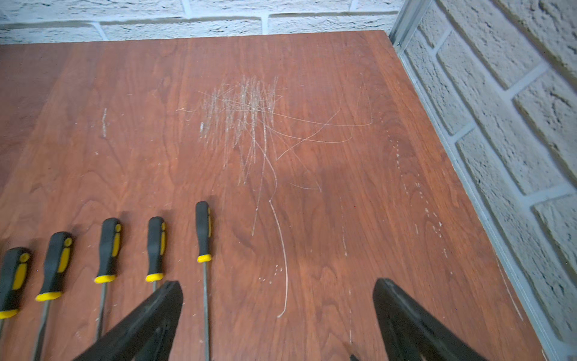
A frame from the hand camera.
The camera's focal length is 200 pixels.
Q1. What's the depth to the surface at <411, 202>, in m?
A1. 0.26 metres

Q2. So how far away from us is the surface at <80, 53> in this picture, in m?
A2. 0.35 metres

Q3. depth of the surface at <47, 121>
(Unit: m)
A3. 0.29 metres

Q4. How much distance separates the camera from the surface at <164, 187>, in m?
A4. 0.25 metres

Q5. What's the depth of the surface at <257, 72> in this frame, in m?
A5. 0.34 metres

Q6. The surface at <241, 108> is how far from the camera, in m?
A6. 0.31 metres

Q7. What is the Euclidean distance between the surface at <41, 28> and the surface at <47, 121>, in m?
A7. 0.21 metres

